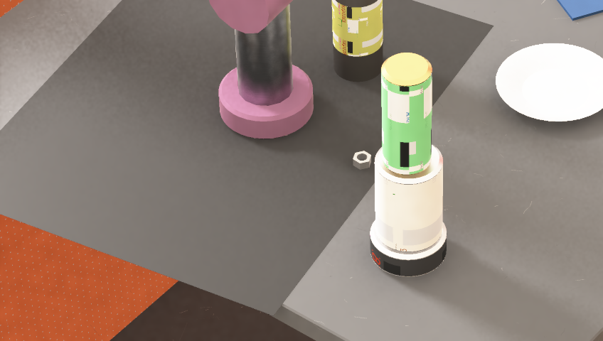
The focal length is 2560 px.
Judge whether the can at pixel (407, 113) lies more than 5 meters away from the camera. No
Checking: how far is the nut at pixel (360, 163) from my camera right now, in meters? 2.96 meters
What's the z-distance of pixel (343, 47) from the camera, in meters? 3.06 meters
